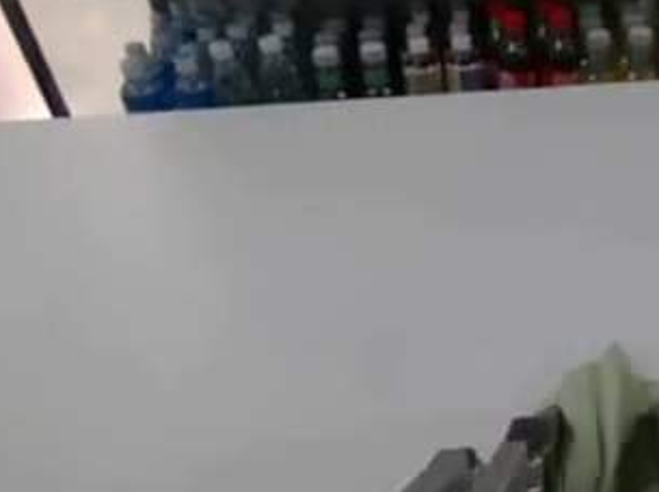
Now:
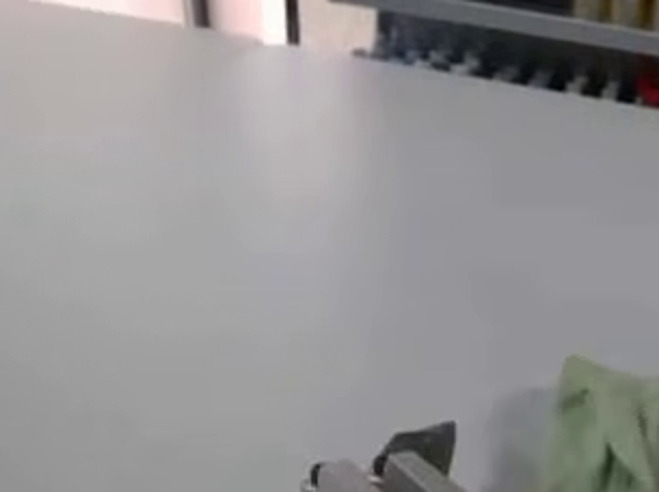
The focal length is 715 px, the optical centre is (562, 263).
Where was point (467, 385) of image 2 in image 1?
out of view
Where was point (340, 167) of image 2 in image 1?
[94, 405]
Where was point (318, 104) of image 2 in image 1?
[40, 251]
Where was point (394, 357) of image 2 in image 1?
out of view
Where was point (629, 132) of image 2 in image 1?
[542, 151]
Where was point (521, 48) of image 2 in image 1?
out of view
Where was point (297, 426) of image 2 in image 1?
out of view
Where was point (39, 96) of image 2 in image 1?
out of view
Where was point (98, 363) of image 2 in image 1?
out of view
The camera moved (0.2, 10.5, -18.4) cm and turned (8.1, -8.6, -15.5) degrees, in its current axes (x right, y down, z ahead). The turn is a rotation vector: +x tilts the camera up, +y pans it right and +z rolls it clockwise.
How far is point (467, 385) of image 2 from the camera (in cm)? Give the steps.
Same point in image 1: out of view, so can't triangulate
Depth ~ 29.1 cm
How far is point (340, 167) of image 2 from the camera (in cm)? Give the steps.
Same point in image 1: (94, 405)
Lens distortion: small
With the camera's turn undone = (94, 405) rotated by (-8.1, 8.6, 15.5) degrees = (192, 385)
Disparity in y = 385 - 167 = 218 px
Pixels from centre = 385 - 263 = 122 px
Depth = (focal length * move down - pixels from centre * move ahead) / disparity = (715 * 10.5 - 122 * (-18.4)) / 218 = (7507.5 - (-2244.8)) / 218 = 9752.3 / 218 = 44.7 cm
